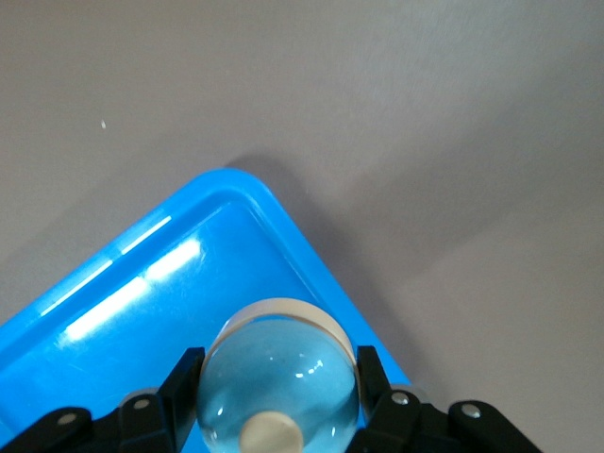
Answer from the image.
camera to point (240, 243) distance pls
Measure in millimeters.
265
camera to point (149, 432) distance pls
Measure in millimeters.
92
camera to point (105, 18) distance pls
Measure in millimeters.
245
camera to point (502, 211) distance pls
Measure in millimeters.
257
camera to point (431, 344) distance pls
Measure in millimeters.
278
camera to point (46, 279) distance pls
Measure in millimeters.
283
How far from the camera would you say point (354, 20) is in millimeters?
239
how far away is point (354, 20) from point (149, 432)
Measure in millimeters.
250
